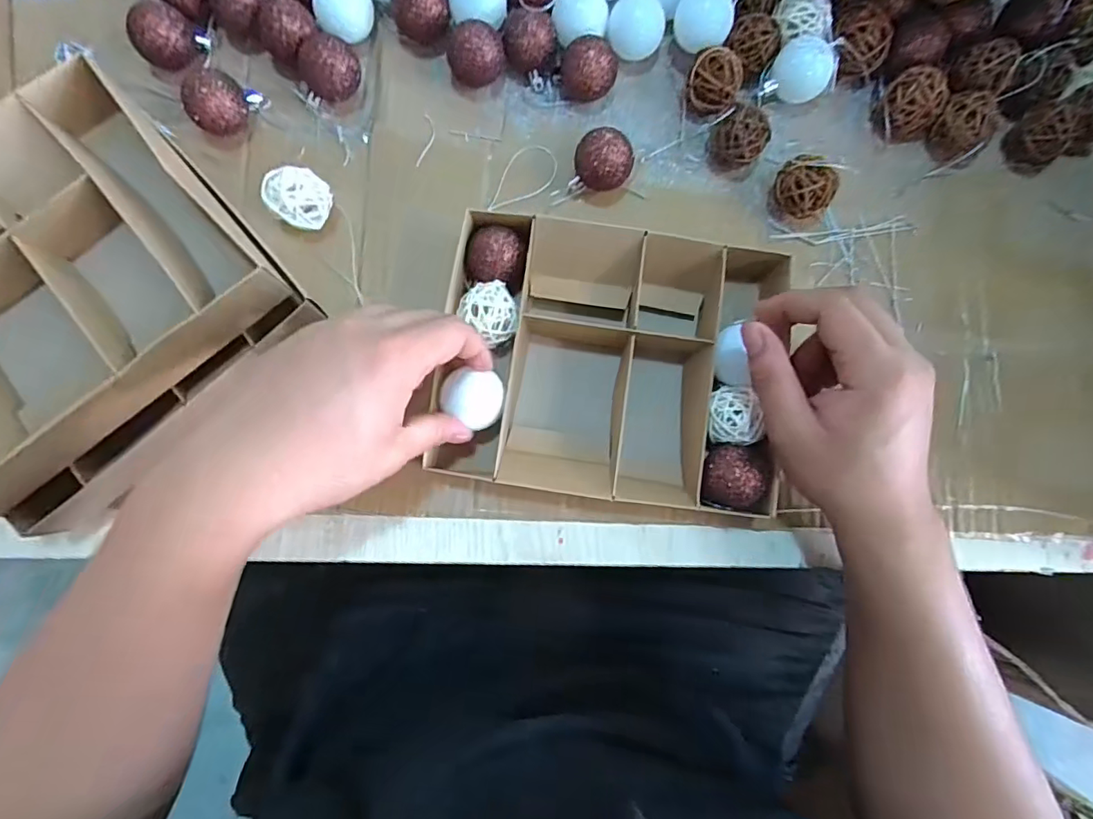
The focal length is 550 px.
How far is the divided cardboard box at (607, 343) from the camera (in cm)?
35.0
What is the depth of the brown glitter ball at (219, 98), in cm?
36.3
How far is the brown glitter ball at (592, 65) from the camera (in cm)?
37.1
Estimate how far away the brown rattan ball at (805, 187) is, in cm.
36.8
